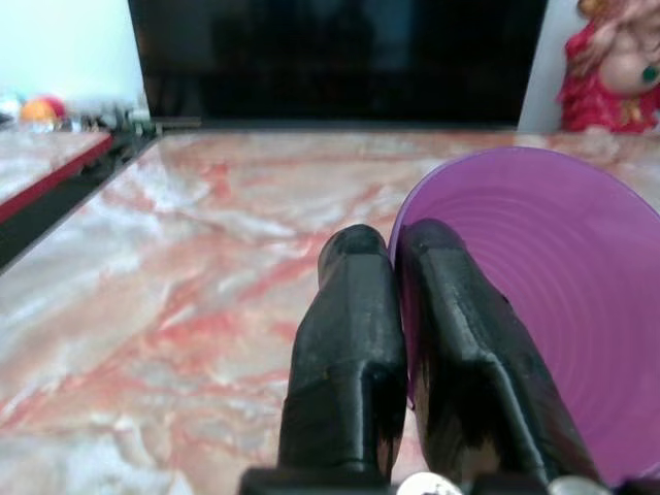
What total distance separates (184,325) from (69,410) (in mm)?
86

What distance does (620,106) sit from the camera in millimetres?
1072

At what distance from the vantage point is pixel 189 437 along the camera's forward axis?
0.221 metres

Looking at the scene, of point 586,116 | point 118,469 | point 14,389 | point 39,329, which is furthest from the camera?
point 586,116

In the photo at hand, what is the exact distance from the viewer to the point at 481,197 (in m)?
0.114

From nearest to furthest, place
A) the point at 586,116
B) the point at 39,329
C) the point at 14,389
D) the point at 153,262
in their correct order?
the point at 14,389 → the point at 39,329 → the point at 153,262 → the point at 586,116

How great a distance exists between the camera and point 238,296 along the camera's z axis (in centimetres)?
33.1

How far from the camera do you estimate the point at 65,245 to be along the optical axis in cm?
39.5

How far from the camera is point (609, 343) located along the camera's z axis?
4.27 inches

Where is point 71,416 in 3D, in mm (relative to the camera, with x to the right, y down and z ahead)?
(-147, 98, 232)

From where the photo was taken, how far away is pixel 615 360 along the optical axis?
106 mm

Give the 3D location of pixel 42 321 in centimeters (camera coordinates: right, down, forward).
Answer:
(-21.3, 5.8, 30.2)

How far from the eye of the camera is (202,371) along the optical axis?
26.2cm

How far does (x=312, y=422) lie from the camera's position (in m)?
0.063

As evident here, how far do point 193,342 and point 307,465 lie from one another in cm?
24.9

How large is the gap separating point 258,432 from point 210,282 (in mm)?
154

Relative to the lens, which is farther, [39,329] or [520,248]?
[39,329]

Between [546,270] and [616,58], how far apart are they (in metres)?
1.211

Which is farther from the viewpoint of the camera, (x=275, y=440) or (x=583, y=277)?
(x=275, y=440)

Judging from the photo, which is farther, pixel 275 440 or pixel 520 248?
pixel 275 440

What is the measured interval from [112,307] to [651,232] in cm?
33.2

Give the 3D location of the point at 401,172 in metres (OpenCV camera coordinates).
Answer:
(0.097, -0.097, 0.575)

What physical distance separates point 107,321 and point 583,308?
0.997ft
